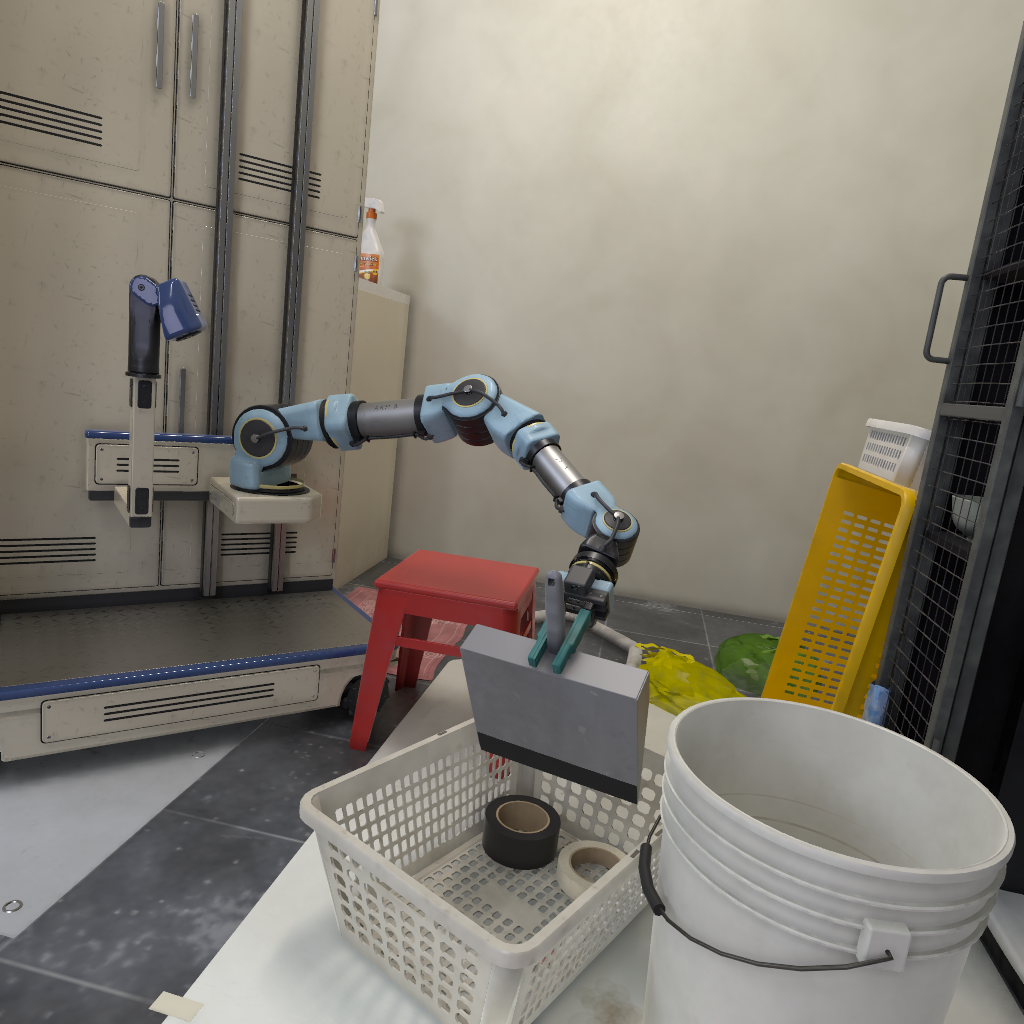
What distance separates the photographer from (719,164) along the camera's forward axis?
2.259 meters

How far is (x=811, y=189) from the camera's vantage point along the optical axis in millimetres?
2225

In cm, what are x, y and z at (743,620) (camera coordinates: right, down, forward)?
(75.4, 35.4, 242.5)

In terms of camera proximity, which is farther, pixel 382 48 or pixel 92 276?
pixel 382 48

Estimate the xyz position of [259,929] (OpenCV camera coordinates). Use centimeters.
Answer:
(-31.2, 51.6, 92.0)

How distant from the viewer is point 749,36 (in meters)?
2.188

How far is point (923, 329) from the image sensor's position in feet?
7.322

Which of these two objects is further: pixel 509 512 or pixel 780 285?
pixel 509 512

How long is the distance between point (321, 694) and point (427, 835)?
375 mm

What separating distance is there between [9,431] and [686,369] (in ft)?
5.970

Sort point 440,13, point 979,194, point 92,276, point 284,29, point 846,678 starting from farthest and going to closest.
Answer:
point 440,13, point 979,194, point 284,29, point 92,276, point 846,678

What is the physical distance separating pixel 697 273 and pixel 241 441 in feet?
5.154

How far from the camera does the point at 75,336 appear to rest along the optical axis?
133.0 cm

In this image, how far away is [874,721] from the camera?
1.191m

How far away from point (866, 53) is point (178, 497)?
222.0cm

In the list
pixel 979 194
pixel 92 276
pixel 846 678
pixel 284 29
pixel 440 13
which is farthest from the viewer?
pixel 440 13

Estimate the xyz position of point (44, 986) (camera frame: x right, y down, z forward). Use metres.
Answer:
(-0.507, 0.515, 0.808)

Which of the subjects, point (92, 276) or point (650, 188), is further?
point (650, 188)

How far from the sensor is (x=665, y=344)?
2.375m

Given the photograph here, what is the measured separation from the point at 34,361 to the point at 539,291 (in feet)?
4.982

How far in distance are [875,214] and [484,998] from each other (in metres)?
2.284

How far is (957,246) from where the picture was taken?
2179mm

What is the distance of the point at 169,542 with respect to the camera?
4.916 ft
